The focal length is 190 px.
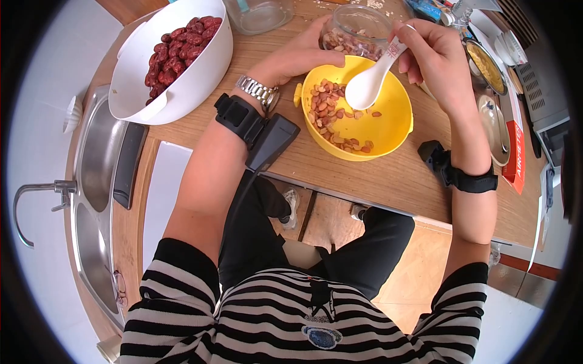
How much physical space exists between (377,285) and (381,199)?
349mm

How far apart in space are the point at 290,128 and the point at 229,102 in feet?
0.24

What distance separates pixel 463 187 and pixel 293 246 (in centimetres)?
47.4

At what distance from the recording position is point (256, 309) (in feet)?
0.55

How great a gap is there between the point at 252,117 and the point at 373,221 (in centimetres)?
59.0

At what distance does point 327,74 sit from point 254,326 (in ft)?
1.02

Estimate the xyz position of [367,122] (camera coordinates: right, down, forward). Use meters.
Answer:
(0.101, -0.071, 0.227)

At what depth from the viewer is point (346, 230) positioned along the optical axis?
944 millimetres

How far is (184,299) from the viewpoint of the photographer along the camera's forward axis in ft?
0.39

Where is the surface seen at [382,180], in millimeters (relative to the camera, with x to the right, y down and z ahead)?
(119, 5, 226)

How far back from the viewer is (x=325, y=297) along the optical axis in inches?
8.48

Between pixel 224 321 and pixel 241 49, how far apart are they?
0.38 meters

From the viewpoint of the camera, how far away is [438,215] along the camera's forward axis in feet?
0.70

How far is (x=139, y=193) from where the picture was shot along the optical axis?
0.26 metres

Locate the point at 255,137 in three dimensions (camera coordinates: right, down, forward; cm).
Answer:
(-4.0, -4.4, 20.3)

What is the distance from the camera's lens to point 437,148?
0.578 ft

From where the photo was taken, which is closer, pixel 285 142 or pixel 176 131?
pixel 285 142

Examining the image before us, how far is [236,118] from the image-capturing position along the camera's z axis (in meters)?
0.18

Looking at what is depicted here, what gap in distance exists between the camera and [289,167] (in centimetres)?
23.6
